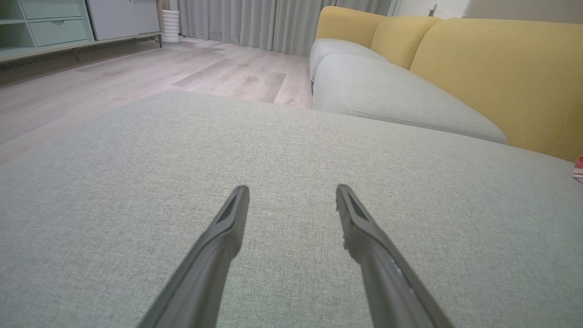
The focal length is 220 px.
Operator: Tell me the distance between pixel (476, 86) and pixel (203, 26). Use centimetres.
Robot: Roughly 367.2 centimetres.
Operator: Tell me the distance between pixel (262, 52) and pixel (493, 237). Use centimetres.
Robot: Roughly 347.7 centimetres.
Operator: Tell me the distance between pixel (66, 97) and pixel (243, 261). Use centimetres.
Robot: Roughly 161.4 centimetres.
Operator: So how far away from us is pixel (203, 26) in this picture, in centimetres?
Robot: Roughly 326.7 centimetres.
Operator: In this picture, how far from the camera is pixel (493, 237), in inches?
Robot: Roughly 8.5 inches.
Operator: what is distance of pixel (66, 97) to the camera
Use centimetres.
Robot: Roughly 114.9 centimetres.
